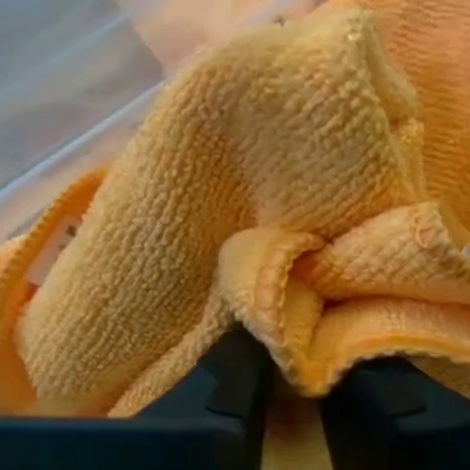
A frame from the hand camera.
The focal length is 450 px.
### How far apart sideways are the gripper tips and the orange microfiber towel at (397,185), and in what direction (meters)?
Around 0.019 m to the right.

